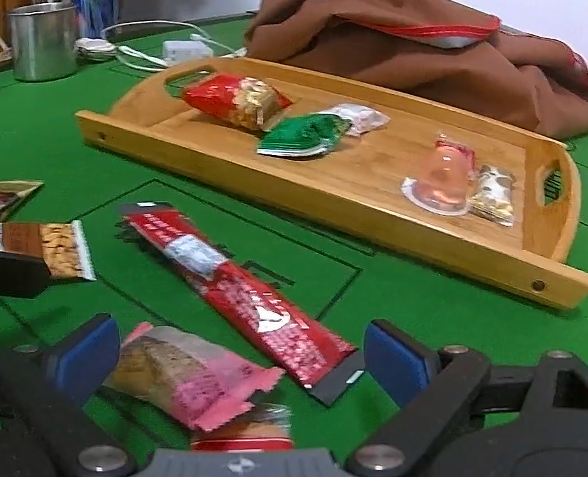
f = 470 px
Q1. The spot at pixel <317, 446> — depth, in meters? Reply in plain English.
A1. Seen from the camera, the spot at pixel <317, 446> lies at a depth of 0.166 m.

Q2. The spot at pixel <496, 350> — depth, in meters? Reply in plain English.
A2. Seen from the camera, the spot at pixel <496, 350> lies at a depth of 0.218 m.

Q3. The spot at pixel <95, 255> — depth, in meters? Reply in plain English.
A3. Seen from the camera, the spot at pixel <95, 255> lies at a depth of 0.243 m.

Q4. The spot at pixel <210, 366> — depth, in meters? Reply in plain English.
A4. Seen from the camera, the spot at pixel <210, 366> lies at a depth of 0.163 m.

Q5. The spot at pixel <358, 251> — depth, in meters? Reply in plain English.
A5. Seen from the camera, the spot at pixel <358, 251> lies at a depth of 0.276 m.

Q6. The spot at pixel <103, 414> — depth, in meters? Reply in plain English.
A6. Seen from the camera, the spot at pixel <103, 414> lies at a depth of 0.163 m.

